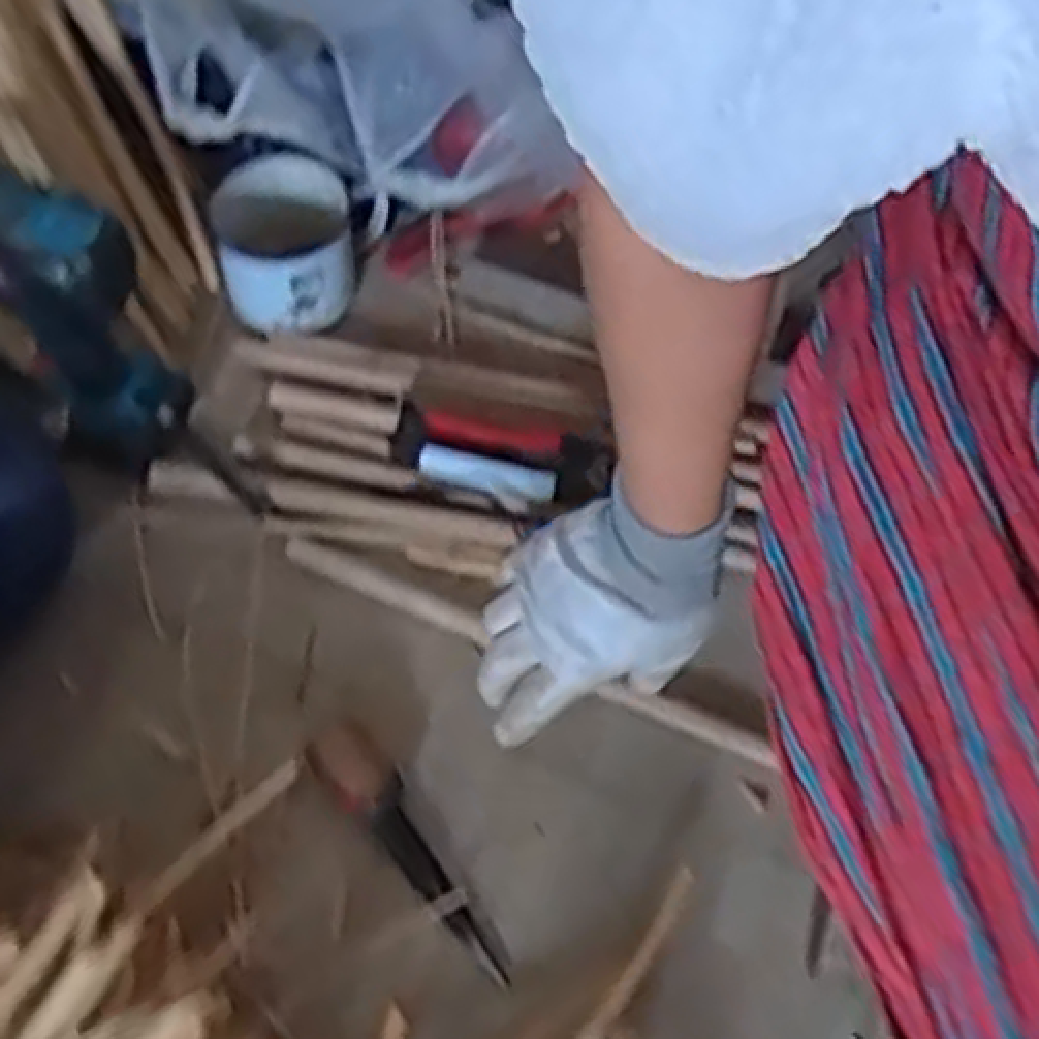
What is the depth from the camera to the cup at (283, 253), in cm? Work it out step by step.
Opposite edges: (283, 150), (283, 334)
Physical span across the view ≈ 12.7 cm
Apparent span = 334 - 150 = 184 px
Focal length ≈ 1260 px
Depth = focal length · physical span / apparent span = 1260 · 12.7 / 184 = 87.0 cm
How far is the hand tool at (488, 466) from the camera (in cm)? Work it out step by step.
Opposite edges: (389, 441), (610, 481)
Physical span across the view ≈ 14.4 cm
Apparent span = √((610 - 389)² + (481 - 441)²) = 225 px
Depth = focal length · physical span / apparent span = 1260 · 14.4 / 225 = 80.6 cm
